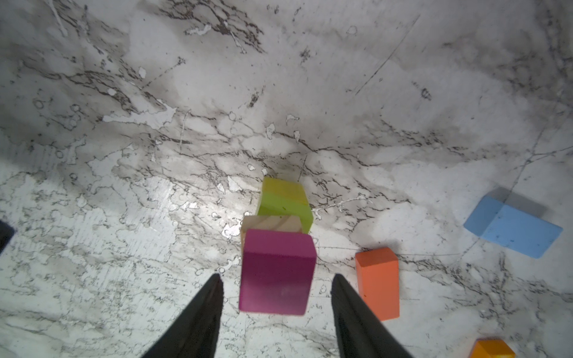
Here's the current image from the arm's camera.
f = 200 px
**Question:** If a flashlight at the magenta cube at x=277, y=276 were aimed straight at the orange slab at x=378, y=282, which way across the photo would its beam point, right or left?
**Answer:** Right

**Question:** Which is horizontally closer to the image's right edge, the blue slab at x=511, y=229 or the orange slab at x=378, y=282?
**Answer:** The blue slab

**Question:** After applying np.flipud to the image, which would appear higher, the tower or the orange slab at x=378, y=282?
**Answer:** The orange slab

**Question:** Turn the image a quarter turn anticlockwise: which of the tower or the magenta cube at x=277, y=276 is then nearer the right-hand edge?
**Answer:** The magenta cube

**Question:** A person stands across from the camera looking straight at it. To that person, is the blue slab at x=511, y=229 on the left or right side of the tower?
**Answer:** Left

